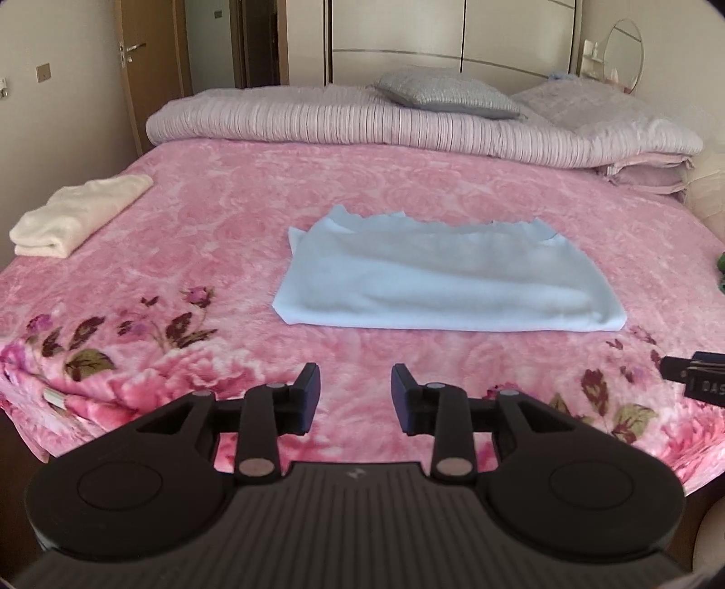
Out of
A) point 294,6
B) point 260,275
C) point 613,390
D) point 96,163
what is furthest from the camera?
point 294,6

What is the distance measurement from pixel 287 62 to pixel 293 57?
0.054m

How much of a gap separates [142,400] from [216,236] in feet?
1.044

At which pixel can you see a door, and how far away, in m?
(150,73), 1.423 m

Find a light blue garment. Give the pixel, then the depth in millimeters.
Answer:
(447, 276), 407 millimeters

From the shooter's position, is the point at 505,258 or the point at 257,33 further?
the point at 257,33

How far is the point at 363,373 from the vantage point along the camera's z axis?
12.91 inches

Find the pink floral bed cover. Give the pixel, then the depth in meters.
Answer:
(226, 204), 0.621 meters

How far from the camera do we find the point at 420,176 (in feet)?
2.401

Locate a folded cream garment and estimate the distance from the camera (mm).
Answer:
(76,215), 475 mm

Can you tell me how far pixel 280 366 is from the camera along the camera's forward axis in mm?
331

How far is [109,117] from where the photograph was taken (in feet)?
4.232

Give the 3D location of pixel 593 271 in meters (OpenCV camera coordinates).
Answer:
(0.372, -0.031, 0.434)

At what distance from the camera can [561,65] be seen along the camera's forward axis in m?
1.695

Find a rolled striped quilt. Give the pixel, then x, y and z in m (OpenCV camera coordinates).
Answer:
(408, 127), at (0.140, -0.442, 0.832)

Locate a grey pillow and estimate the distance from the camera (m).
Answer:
[447,94], 0.845 m

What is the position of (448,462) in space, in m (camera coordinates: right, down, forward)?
(0.019, 0.036, 0.063)

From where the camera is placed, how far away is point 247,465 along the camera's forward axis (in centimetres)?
6.1

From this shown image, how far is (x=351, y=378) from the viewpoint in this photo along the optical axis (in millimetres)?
323

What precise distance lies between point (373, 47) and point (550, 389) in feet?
7.459

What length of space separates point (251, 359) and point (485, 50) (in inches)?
94.89

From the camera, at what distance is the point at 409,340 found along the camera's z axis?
0.360 m

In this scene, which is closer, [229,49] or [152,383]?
[152,383]
